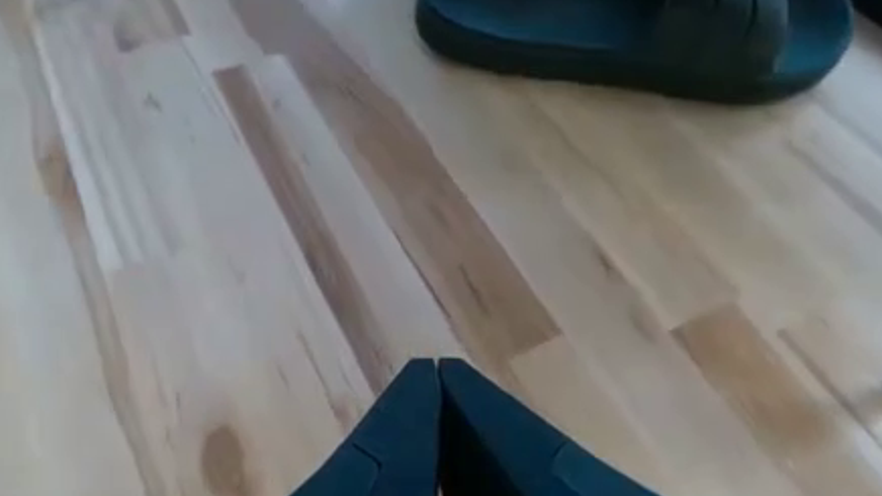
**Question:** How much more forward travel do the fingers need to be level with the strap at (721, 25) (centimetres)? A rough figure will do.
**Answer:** approx. 27 centimetres

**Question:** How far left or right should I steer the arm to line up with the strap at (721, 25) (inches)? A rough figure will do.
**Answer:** right 7 inches

